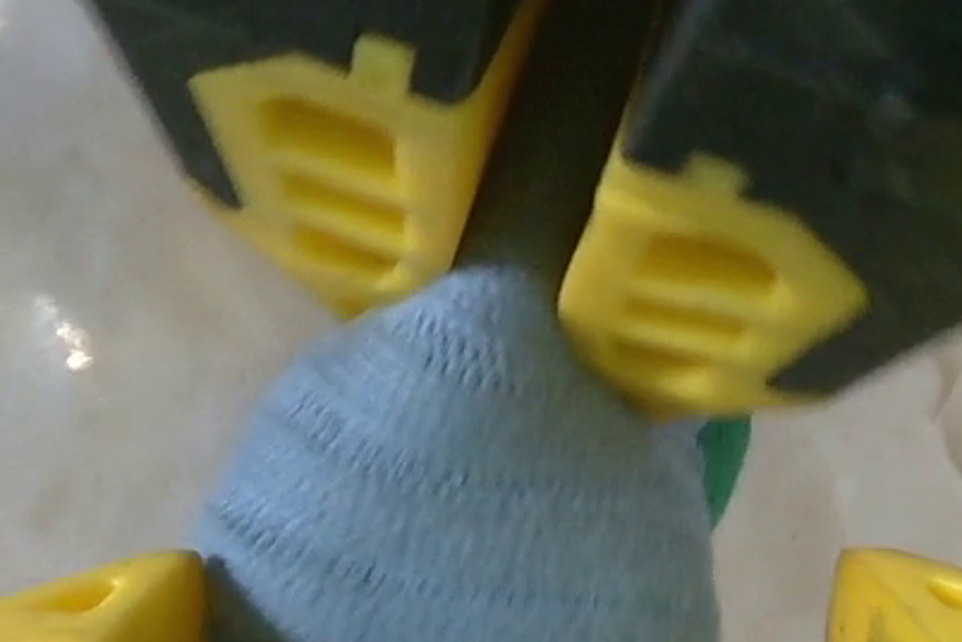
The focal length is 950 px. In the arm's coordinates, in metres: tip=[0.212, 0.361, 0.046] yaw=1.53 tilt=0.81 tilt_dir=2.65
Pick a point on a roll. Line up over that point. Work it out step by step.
Roll: at (467, 568)
Where the gripper would land: (521, 598)
Offset right in the image ≈ -0.010 m
Offset up in the image ≈ 0.005 m
Image right, in the arm's axes = (cos(yaw), sin(yaw)) = (cos(1.53), sin(1.53)) = (0.041, 0.999)
Image up, in the arm's axes = (-sin(yaw), cos(yaw)) = (-0.999, 0.041)
Move = offset right * image right + offset up * image up = -0.010 * (0.041, 0.999) + 0.005 * (-0.999, 0.041) = (-0.005, -0.010) m
Goal = tip + move = (0.212, 0.361) + (-0.005, -0.010) = (0.207, 0.351) m
Length of the move = sqrt((-0.005)^2 + (-0.010)^2) = 0.011 m
Already lined up (within 0.02 m)? 0.011 < 0.02, so yes
